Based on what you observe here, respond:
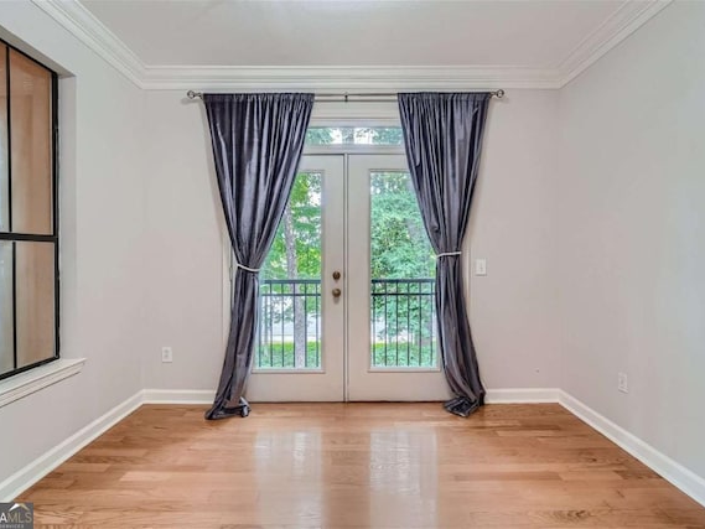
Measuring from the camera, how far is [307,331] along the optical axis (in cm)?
312

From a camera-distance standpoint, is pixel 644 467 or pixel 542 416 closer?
pixel 644 467

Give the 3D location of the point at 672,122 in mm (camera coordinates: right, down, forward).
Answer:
(1655, -737, 2018)

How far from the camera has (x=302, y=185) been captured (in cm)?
308

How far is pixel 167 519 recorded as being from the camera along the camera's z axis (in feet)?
5.68

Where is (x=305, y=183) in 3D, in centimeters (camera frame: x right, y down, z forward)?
(-37, -64, 308)

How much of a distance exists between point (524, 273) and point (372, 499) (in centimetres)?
204

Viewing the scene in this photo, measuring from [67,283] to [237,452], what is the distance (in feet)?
4.75

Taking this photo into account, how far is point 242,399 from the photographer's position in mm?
2906

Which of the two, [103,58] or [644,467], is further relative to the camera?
[103,58]

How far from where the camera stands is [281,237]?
3089mm

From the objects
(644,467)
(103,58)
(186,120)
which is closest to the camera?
(644,467)

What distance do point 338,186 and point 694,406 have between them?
2.50 meters

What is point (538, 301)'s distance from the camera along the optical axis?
10.1 feet

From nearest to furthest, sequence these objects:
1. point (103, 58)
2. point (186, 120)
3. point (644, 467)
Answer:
point (644, 467) < point (103, 58) < point (186, 120)

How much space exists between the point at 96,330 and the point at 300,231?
1.54 m

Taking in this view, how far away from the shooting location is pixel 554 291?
307 centimetres

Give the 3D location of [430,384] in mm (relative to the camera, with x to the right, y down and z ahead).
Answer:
(623, 959, 3100)

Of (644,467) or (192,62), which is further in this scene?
(192,62)

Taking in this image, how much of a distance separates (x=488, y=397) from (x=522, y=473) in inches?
38.8

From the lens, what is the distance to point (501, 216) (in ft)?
10.0

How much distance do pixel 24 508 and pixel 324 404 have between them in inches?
71.3

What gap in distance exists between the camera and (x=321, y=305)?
312 centimetres
